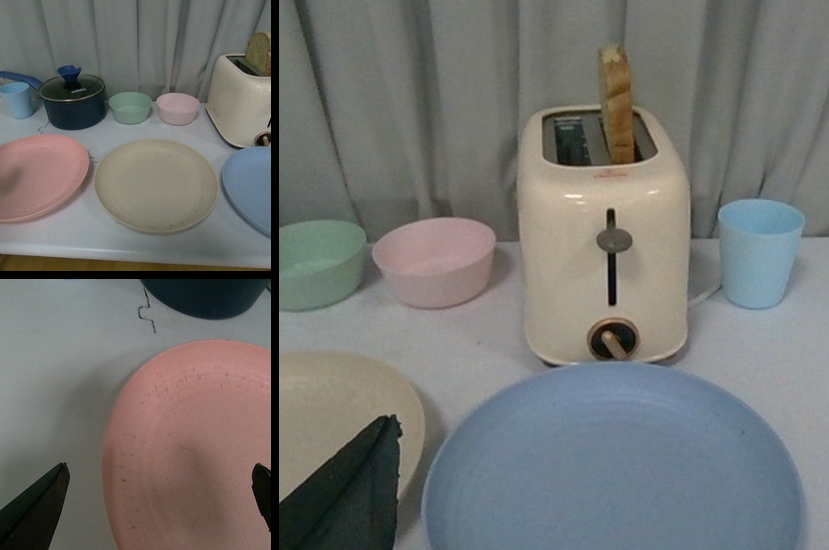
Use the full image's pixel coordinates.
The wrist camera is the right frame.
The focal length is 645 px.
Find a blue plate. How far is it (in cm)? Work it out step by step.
Pixel: (613, 512)
Opposite edges: (423, 507), (803, 507)
Size in the image = 803 − 423 = 380 px
True size ≈ 22.1 cm
Depth = focal length × true size / size in the image = 645 × 22.1 / 380 = 37.5 cm
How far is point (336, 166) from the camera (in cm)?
65.4
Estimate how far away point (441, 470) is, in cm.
39.8
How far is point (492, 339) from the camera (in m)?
0.56
